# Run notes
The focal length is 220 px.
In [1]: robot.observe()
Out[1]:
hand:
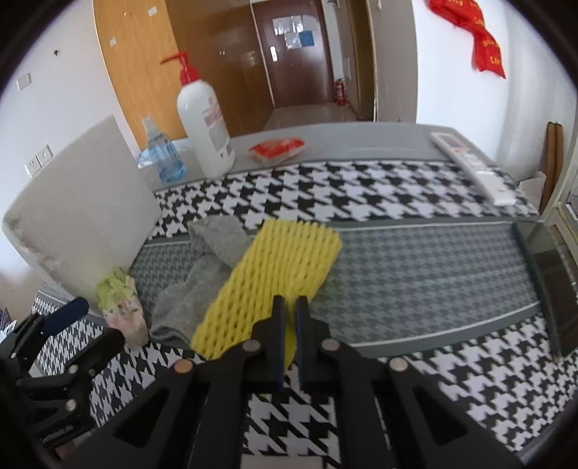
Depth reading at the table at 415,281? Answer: Approx. 0.150 m
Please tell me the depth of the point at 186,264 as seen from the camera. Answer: Approx. 0.204 m
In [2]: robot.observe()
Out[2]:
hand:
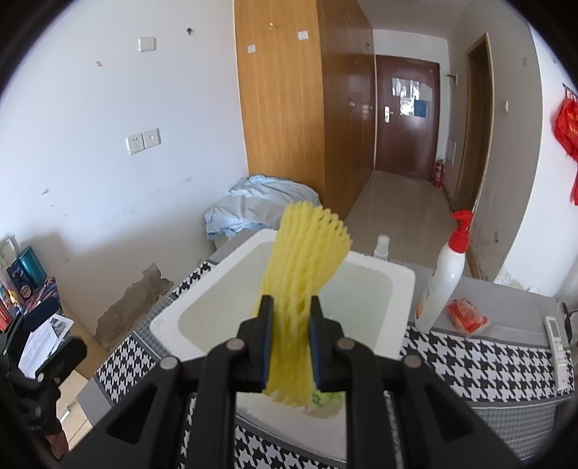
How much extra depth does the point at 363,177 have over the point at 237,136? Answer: Approx. 1.277 m
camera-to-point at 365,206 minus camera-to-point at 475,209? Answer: Approx. 0.902 m
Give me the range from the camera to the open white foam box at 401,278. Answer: Approx. 0.183 m
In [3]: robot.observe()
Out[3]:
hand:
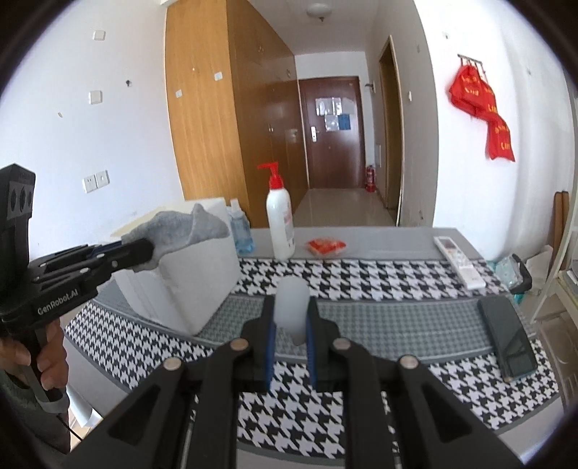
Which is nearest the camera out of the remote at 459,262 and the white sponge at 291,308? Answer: The white sponge
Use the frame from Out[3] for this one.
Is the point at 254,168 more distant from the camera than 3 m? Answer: No
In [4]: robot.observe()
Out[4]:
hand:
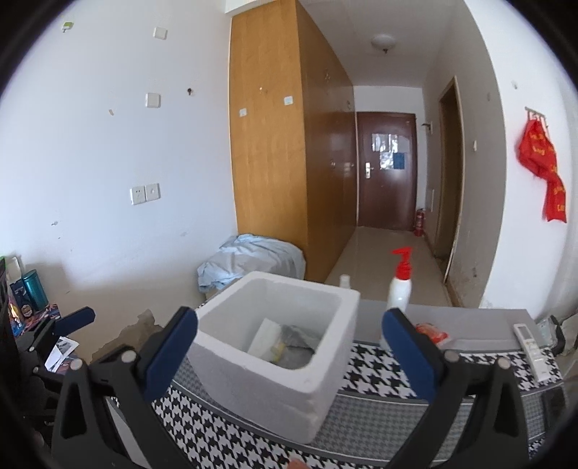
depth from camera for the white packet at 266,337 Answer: Approx. 0.309 m
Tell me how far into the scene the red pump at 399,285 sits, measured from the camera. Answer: Approx. 0.333 m
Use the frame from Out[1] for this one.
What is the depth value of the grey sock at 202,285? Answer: Approx. 0.169 m
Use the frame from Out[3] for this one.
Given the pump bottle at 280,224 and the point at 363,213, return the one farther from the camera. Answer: The point at 363,213
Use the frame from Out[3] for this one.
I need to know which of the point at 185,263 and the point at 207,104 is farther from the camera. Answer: The point at 207,104
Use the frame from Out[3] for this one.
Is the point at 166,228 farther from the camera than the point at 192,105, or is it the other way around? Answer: The point at 192,105
